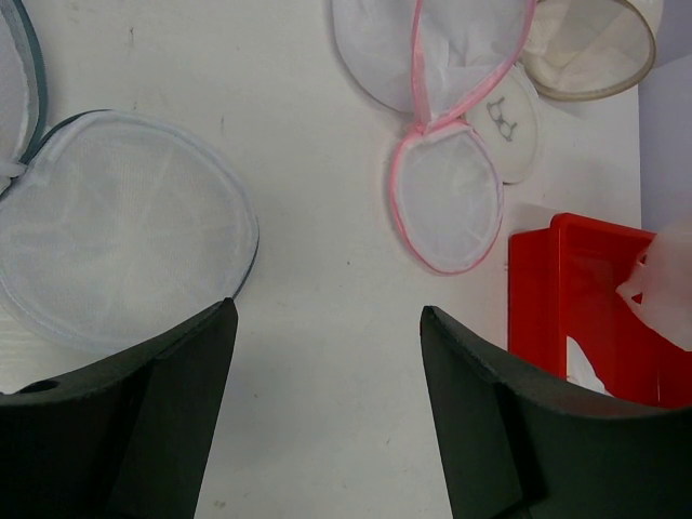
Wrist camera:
### Tell me how much farther the gripper must advance to line up with the pink-rimmed bag @ <428, 58>. Use centimeters. Format: JSON
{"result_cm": 28.5}

### am i left of the pink-rimmed bag @ <428, 58>
Format: JSON
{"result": true}

### Estimate the distance from the fingertips to the laundry bag @ <128, 222>. Use centimeters. Format: JSON
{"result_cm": 20.4}

